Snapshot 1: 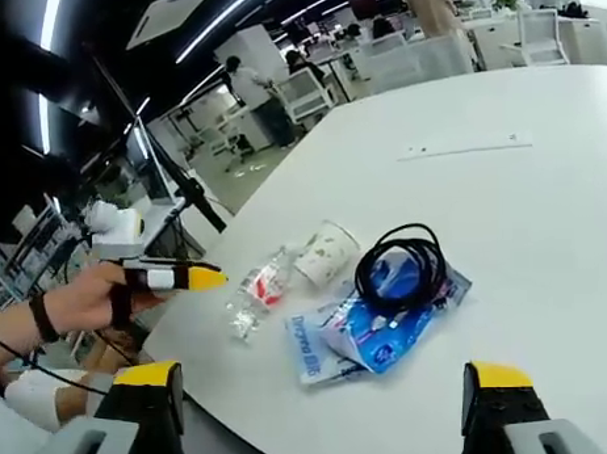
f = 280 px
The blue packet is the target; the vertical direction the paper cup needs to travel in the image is down.
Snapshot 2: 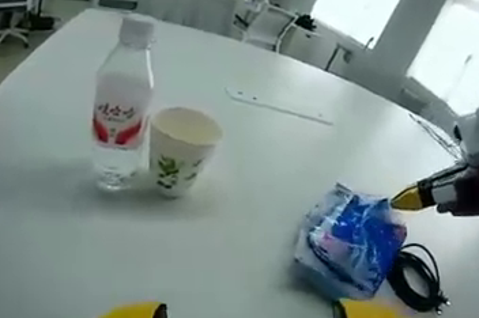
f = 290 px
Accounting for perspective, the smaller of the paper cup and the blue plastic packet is the paper cup.
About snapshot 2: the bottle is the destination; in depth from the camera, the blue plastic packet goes closer
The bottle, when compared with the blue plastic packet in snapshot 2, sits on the left.
